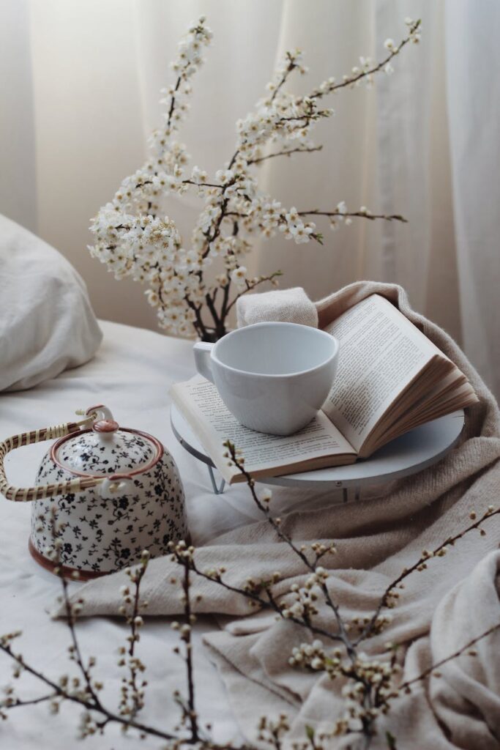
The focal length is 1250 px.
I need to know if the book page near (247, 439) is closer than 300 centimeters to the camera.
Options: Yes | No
Yes
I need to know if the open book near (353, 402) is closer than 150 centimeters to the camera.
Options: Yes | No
Yes
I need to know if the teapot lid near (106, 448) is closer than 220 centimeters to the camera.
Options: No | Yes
Yes
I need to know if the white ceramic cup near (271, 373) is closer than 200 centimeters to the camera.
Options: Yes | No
Yes
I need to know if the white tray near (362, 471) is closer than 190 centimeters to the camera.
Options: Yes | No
Yes
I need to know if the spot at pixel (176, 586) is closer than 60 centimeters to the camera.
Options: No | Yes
No
